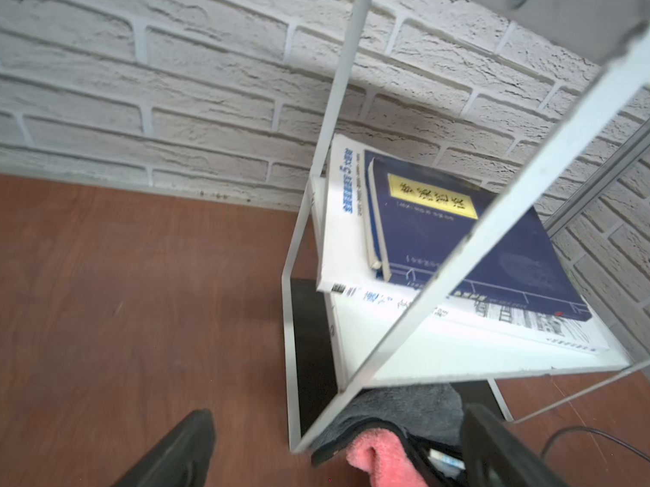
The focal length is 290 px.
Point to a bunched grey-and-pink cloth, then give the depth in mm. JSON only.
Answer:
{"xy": [379, 465], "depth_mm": 229}

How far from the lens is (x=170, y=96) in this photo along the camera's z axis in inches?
16.11

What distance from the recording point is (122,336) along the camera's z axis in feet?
1.04

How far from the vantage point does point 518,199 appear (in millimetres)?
83

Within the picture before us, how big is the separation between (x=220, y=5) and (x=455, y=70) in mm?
329

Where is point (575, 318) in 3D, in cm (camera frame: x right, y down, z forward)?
(20.2, 5.6, 22.0)

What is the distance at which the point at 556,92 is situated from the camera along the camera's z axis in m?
0.47

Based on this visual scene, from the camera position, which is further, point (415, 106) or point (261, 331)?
point (415, 106)

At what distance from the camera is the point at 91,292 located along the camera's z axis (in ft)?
1.11

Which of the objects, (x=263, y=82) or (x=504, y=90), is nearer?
(x=263, y=82)

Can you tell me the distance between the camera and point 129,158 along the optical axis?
17.98 inches

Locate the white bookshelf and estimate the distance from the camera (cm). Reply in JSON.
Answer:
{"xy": [490, 354], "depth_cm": 20.6}

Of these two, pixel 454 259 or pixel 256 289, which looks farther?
pixel 256 289

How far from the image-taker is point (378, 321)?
0.20 m

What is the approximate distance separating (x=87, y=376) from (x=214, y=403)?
0.12 m

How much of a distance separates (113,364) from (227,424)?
0.13m

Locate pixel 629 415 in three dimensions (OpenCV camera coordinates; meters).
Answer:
(0.507, 0.268, 0.443)

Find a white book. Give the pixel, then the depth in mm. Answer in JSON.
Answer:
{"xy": [344, 238], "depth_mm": 226}

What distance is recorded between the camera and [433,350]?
194mm

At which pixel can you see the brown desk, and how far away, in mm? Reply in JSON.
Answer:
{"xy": [89, 300], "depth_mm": 331}

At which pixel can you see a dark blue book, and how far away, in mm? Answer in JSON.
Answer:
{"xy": [419, 238], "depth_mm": 226}

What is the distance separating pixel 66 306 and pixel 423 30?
534 millimetres
